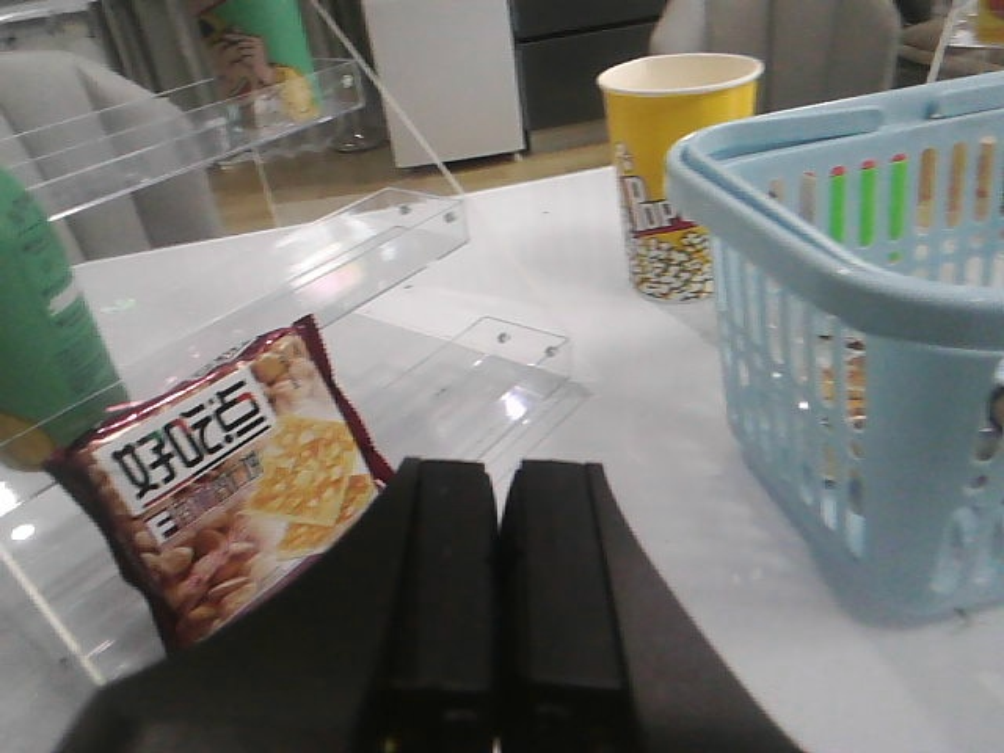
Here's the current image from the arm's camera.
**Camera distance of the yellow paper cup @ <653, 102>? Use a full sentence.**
By my estimate, the yellow paper cup @ <653, 102> is 54.8 cm from the camera.

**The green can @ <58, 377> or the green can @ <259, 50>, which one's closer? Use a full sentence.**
From the camera's viewpoint, the closer of the green can @ <259, 50> and the green can @ <58, 377> is the green can @ <58, 377>.

